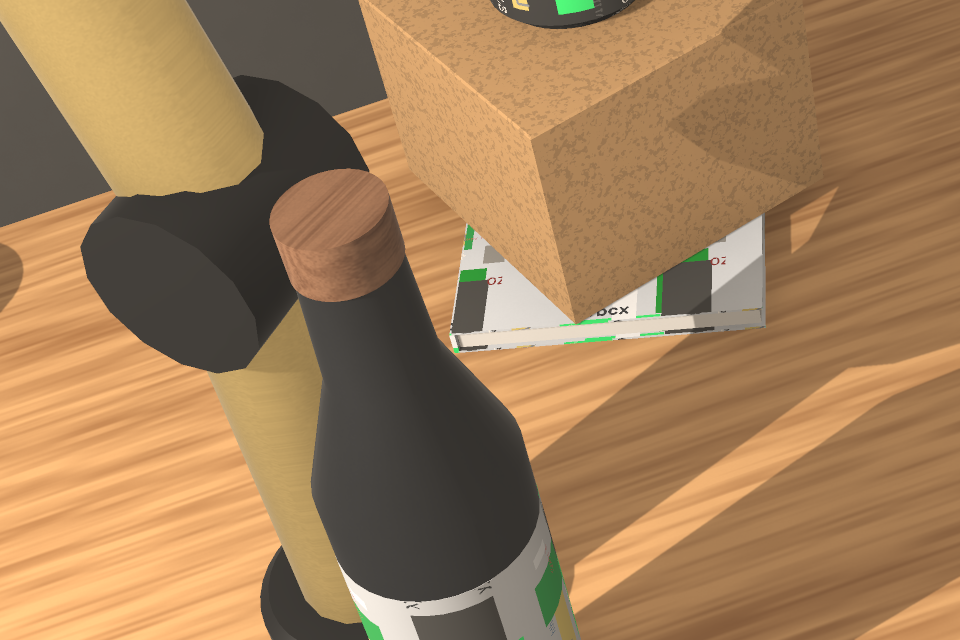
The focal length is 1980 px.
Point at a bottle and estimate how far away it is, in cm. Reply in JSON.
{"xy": [411, 439], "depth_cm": 51.1}
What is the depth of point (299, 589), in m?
0.658
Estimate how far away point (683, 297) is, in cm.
75.6
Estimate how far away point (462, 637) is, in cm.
55.0
